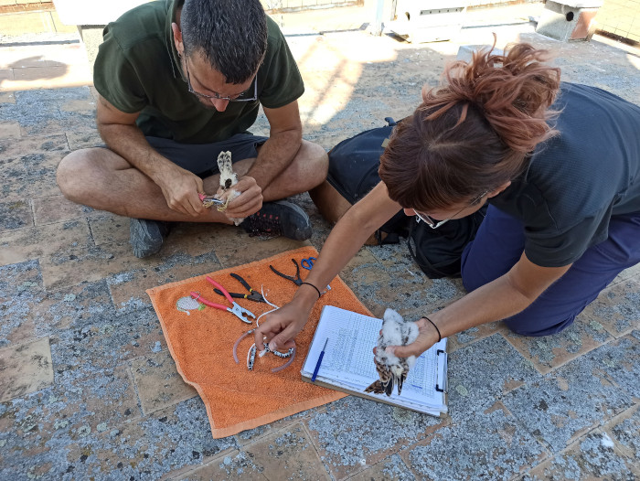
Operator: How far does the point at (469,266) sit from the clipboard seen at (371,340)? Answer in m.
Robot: About 0.32 m.
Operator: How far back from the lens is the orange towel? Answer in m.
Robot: Approximately 1.29 m.
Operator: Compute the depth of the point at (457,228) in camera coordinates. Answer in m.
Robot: Maybe 1.52 m.
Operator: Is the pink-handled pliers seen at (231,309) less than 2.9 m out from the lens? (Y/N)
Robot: Y
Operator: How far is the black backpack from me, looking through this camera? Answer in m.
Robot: Maybe 1.50 m.
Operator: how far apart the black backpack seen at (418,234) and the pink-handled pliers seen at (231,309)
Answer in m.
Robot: ~0.50 m
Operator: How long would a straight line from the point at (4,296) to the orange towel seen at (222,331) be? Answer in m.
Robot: It's about 0.49 m.
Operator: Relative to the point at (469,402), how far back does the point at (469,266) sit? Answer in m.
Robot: It's 0.23 m farther away.
